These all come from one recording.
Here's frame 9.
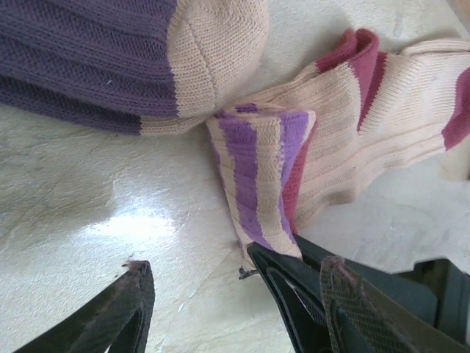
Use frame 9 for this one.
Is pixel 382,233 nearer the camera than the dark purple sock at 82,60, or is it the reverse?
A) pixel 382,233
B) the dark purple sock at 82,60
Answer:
B)
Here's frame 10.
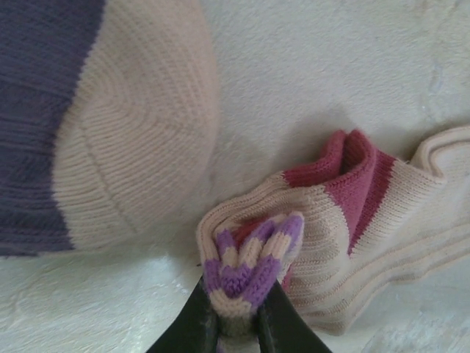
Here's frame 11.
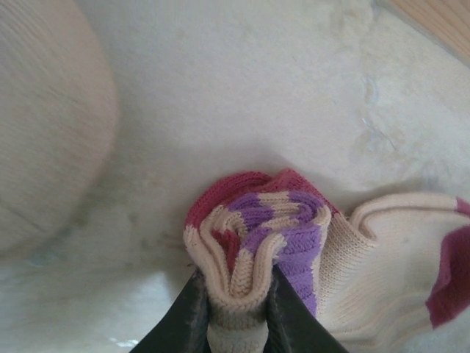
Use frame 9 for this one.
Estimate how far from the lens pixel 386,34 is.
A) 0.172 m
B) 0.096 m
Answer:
A)
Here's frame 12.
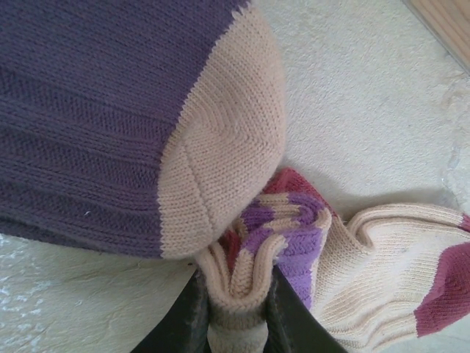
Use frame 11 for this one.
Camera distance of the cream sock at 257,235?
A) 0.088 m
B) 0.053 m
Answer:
A)
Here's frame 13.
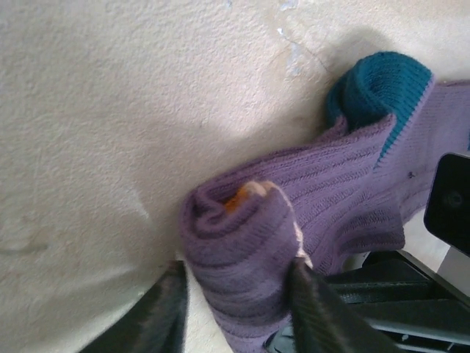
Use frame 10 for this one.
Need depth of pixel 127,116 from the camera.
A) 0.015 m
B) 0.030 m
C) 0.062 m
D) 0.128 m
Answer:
C)
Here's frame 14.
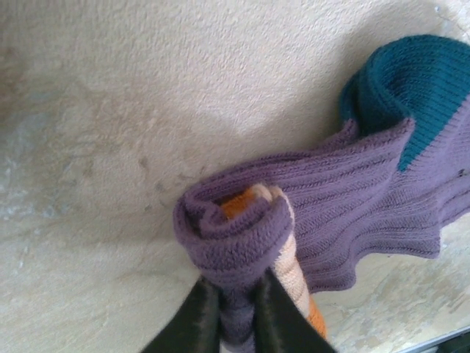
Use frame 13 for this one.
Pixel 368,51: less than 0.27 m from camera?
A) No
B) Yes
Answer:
B)
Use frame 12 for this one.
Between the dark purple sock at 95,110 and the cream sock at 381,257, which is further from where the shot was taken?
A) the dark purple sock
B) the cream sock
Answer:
B)
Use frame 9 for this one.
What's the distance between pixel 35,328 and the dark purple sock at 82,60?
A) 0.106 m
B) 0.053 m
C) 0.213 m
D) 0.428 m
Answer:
A)
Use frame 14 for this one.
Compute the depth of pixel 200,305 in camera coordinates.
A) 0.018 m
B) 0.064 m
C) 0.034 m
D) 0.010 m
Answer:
B)
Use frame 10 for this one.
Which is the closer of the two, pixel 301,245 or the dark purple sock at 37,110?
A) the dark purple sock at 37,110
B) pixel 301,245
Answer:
A)
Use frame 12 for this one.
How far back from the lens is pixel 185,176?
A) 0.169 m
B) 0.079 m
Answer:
B)
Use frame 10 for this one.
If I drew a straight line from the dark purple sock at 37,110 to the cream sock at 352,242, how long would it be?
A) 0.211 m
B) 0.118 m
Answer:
B)
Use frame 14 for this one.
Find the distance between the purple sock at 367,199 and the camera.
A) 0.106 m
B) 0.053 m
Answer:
A)
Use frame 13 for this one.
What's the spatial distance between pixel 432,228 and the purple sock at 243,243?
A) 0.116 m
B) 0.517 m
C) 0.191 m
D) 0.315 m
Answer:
A)
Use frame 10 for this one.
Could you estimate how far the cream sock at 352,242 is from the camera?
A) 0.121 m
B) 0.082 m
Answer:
A)
